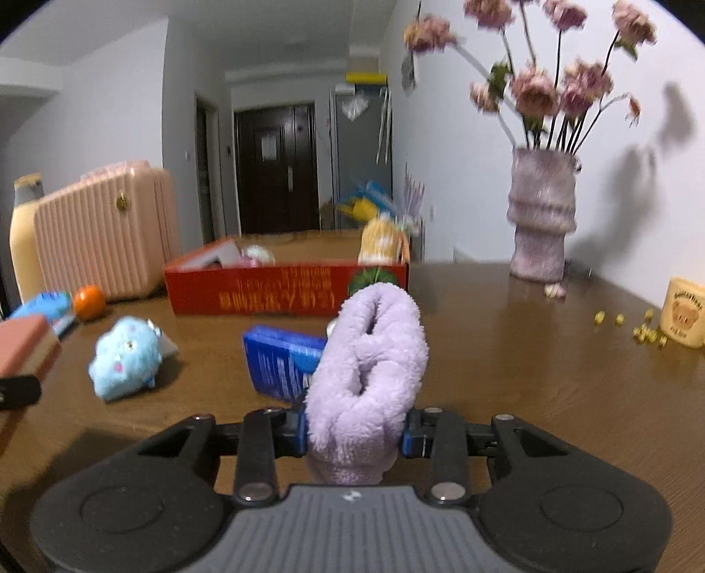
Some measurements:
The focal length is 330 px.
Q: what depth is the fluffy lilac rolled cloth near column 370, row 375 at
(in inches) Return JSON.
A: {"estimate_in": 4.7}
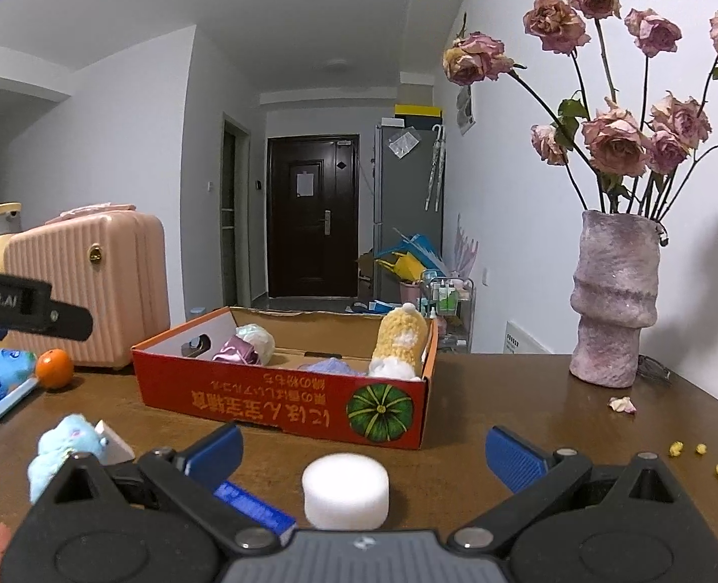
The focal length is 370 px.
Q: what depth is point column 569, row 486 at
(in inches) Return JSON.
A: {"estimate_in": 2.5}
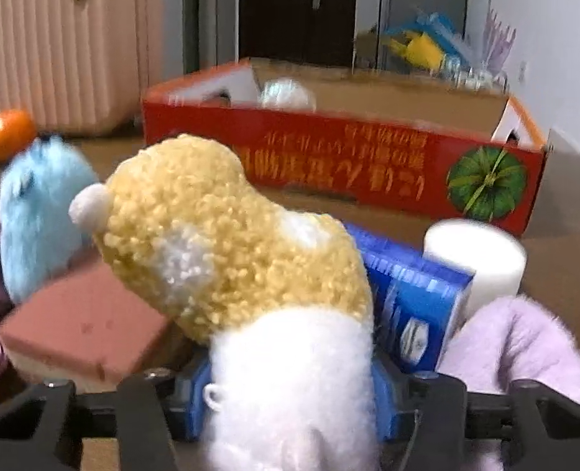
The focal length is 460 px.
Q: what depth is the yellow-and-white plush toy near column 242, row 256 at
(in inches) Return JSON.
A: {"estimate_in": 4.9}
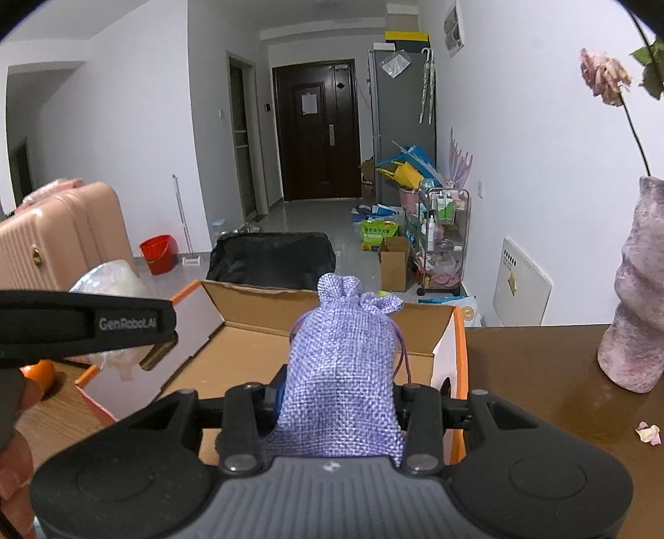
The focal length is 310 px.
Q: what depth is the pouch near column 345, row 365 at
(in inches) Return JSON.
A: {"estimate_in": 4.2}
